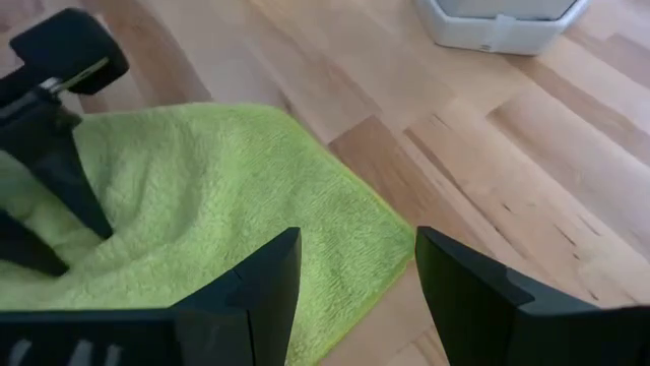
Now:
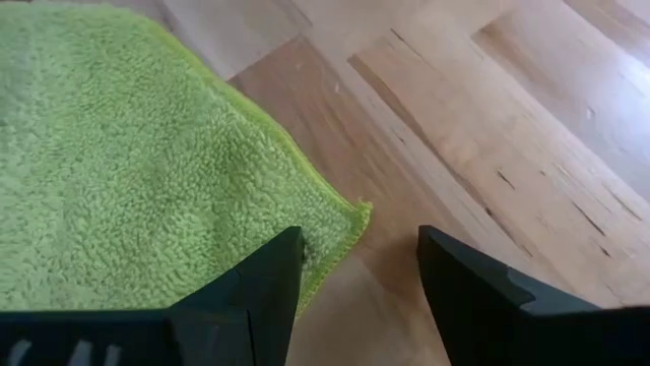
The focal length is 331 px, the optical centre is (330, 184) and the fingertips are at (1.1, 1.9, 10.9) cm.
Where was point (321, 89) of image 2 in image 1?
[386, 150]
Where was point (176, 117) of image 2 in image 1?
[296, 167]
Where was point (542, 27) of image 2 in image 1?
[534, 110]
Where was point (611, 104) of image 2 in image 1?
[583, 161]
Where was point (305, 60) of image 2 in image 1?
[375, 132]
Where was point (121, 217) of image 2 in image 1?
[267, 229]
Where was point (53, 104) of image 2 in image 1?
[230, 162]
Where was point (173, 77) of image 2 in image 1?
[295, 146]
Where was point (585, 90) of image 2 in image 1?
[564, 152]
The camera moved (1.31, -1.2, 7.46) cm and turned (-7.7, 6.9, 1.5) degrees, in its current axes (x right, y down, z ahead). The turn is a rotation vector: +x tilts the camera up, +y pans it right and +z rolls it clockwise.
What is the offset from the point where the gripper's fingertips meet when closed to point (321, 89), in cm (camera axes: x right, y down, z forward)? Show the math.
In image 1: (386, 150)
Lens distortion: small
Without the rotation = (386, 150) rotated by (7.7, -6.9, -1.5) degrees = (345, 104)
Parallax in x = 345 − 321 = 24 px
Pixels from centre = 345 − 330 = 15 px
Depth = (focal length × move right − pixels from centre × move ahead) / parallax = (331 × 1.31 − 15 × 7.46) / 24 = (433.61 − 111.9) / 24 = 321.71 / 24 = 13.4 cm
Right of the camera = (x − centre x) × depth / focal length = (321 − 330) × 13.4 / 331 = -0.4 cm
Down from the camera = (y − centre y) × depth / focal length = (89 − 184) × 13.4 / 331 = -3.8 cm
From the fingertips = (right, down, depth) − fingertips = (-0.4, -3.8, 13.4) − (1.1, 1.9, 10.9) = (-1.5, -5.7, 2.5) cm
Between the fingers? no
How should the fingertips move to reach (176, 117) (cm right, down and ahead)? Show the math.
In image 1: (296, 167)
Lens distortion: small
Without the rotation = (296, 167) rotated by (7.7, -6.9, -1.5) degrees = (253, 122)
Parallax in x = 253 − 176 = 77 px
Pixels from centre = 253 − 330 = -77 px
Depth = (focal length × move right − pixels from centre × move ahead) / parallax = (331 × 1.31 − (-77) × 7.46) / 77 = (433.61 − (-574.42)) / 77 = 1008.03 / 77 = 13.1 cm
Right of the camera = (x − centre x) × depth / focal length = (176 − 330) × 13.1 / 331 = -6.1 cm
Down from the camera = (y − centre y) × depth / focal length = (117 − 184) × 13.1 / 331 = -2.7 cm
From the fingertips = (right, down, depth) − fingertips = (-6.1, -2.7, 13.1) − (1.1, 1.9, 10.9) = (-7.2, -4.6, 2.2) cm
Between the fingers? no
